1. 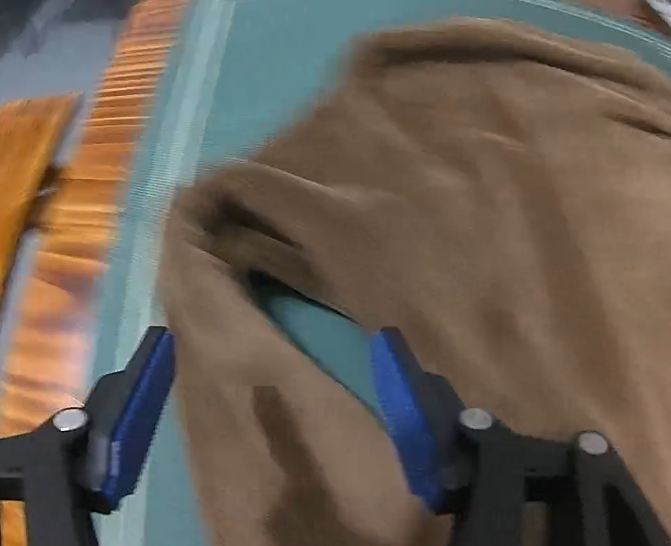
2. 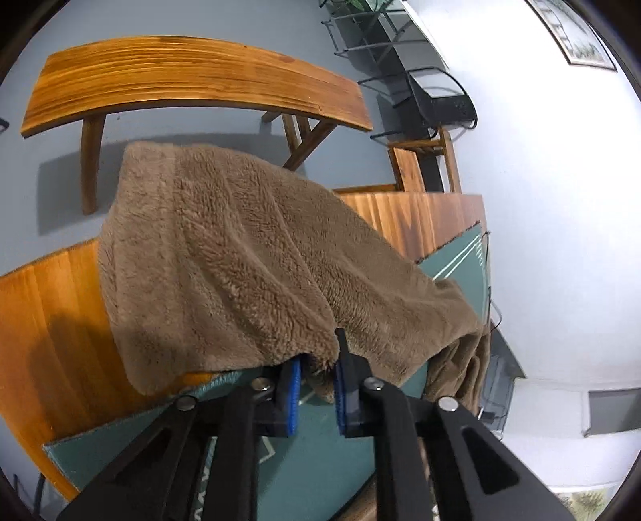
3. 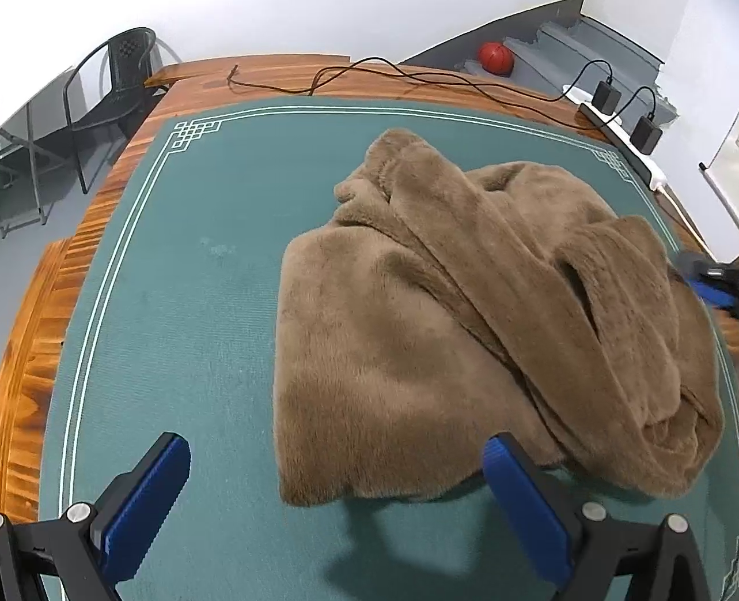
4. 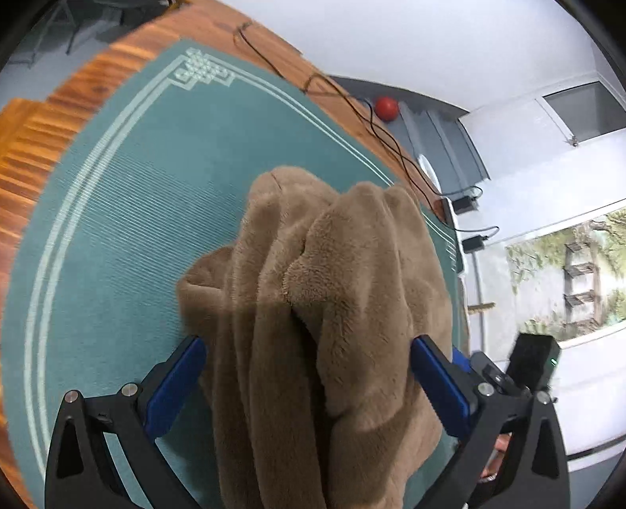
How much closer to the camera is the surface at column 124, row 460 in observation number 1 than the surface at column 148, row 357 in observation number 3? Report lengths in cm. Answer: 15.9 centimeters.
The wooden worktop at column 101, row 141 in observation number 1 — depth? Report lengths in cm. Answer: Approx. 25.8 centimeters.
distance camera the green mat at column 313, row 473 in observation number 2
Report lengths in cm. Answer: Approx. 13.1 centimeters.
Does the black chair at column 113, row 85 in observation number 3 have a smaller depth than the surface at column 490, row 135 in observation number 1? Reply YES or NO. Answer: NO.
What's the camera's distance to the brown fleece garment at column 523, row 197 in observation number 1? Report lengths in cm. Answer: Approx. 24.4 centimeters.
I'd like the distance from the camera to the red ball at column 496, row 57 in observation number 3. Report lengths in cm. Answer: Approx. 146.3 centimeters.
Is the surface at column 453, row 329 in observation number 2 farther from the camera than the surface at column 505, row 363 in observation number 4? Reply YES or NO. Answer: NO.
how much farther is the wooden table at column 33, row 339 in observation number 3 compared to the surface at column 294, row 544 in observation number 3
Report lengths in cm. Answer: Approx. 5.1 centimeters.
